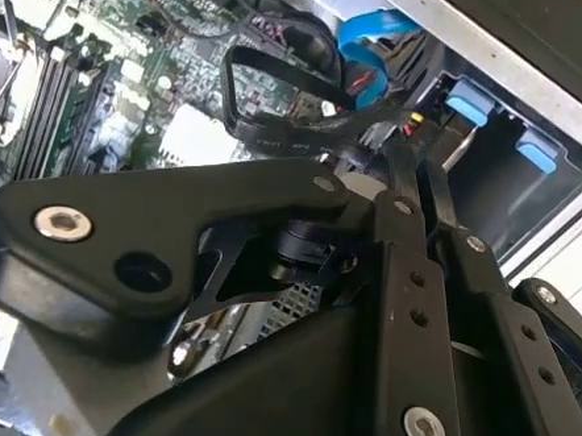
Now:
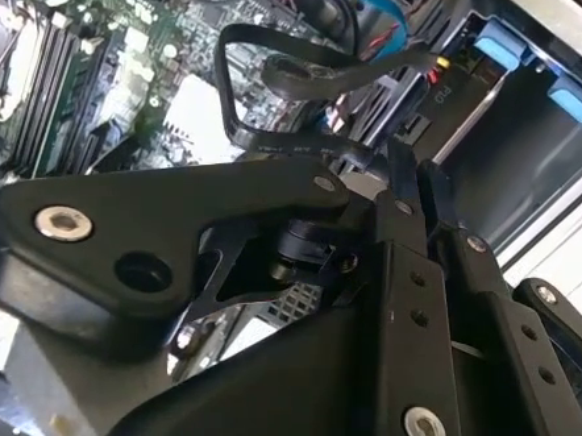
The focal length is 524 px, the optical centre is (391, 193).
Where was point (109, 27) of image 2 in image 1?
[106, 58]
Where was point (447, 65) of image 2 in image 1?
[421, 119]
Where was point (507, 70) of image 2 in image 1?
[477, 125]
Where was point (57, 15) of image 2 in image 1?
[55, 49]
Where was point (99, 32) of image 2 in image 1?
[96, 63]
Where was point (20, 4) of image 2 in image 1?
[20, 37]
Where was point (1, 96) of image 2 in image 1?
[2, 123]
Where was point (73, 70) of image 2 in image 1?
[71, 100]
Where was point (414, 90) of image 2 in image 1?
[392, 136]
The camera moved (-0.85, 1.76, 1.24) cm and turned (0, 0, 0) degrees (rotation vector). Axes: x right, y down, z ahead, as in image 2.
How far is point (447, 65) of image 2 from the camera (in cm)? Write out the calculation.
Same point in image 1: (421, 119)
Lens distortion: small
With the camera's turn undone = (421, 119) rotated by (0, 0, 0) degrees = (421, 119)
Shift in y = 119 − 65 = 54 px
Pixels from centre = 119 − 193 = -74 px
Depth = (focal length × move down − pixels from centre × move ahead) / shift = (524 × 1.76 − (-74) × 1.24) / 54 = (922.24 − (-91.76)) / 54 = 1014 / 54 = 18.8 cm
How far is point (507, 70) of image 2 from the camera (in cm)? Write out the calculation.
Same point in image 1: (477, 125)
Lens distortion: small
With the camera's turn undone = (477, 125) rotated by (0, 0, 0) degrees = (477, 125)
Shift in y = 125 − 70 = 55 px
Pixels from centre = 125 − 193 = -68 px
Depth = (focal length × move down − pixels from centre × move ahead) / shift = (524 × 1.76 − (-68) × 1.24) / 55 = (922.24 − (-84.32)) / 55 = 1006.56 / 55 = 18.3 cm
